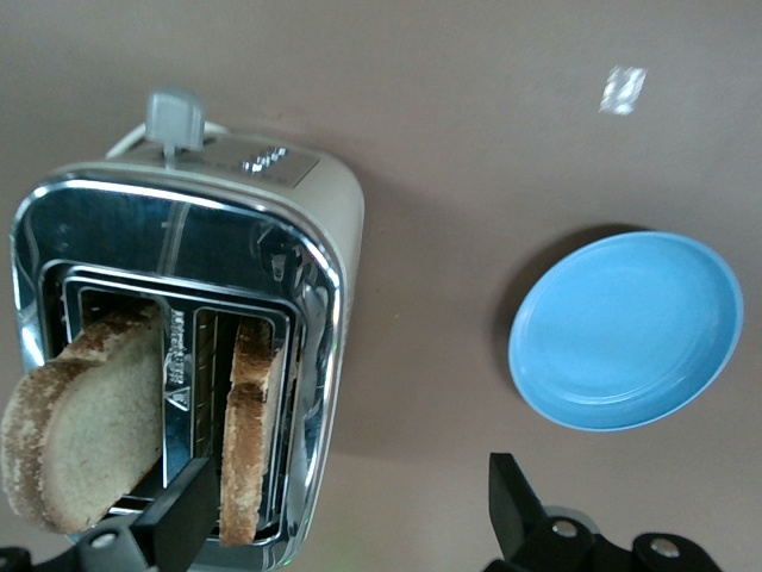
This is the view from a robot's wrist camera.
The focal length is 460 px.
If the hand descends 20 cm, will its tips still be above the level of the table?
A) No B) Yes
B) Yes
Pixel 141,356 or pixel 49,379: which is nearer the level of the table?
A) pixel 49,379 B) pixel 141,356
B) pixel 141,356
